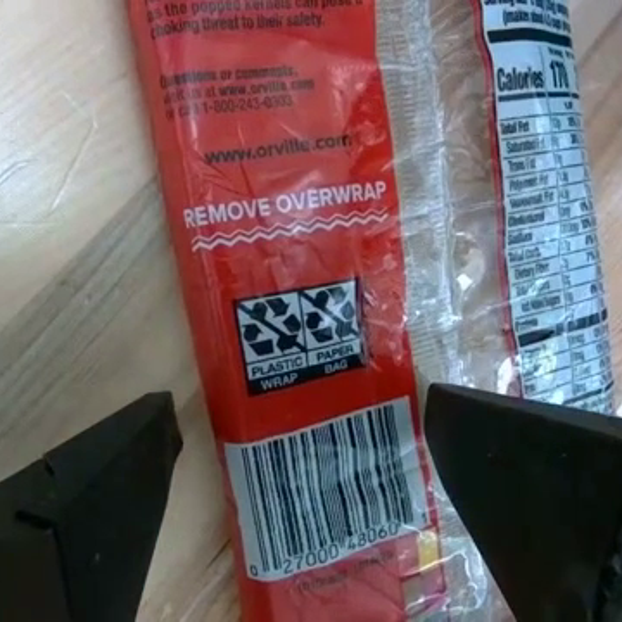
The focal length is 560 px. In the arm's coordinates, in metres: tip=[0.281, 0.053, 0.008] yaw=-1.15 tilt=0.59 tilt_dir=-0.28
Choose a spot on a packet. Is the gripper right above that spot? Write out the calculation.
Packet: pixel (284, 275)
Spot straight below the gripper: (295, 413)
Offset right in the image ≈ -0.008 m
Offset up in the image ≈ 0.026 m
Image right, in the arm's axes = (cos(yaw), sin(yaw)) = (cos(-1.15), sin(-1.15)) = (0.408, -0.913)
Image up, in the arm's axes = (-sin(yaw), cos(yaw)) = (0.913, 0.408)
Move = offset right * image right + offset up * image up = -0.008 * (0.408, -0.913) + 0.026 * (0.913, 0.408) = (0.020, 0.018) m
Target = tip + move = (0.281, 0.053) + (0.020, 0.018) = (0.301, 0.071) m
Length of the move = sqrt(0.020^2 + 0.018^2) = 0.027 m
Lined up (within 0.02 m)? 0.027 >= 0.02, so no
